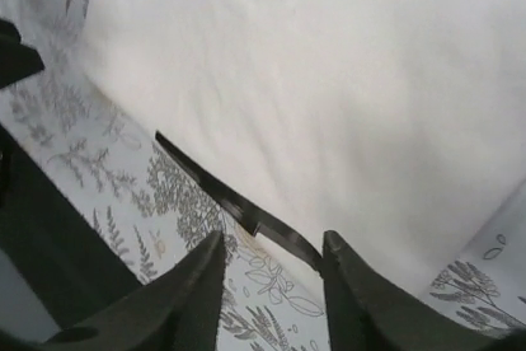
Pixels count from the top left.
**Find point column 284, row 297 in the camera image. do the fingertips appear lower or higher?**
higher

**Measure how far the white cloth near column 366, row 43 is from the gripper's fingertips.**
approx 92 millimeters

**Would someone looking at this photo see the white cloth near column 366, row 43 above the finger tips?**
yes

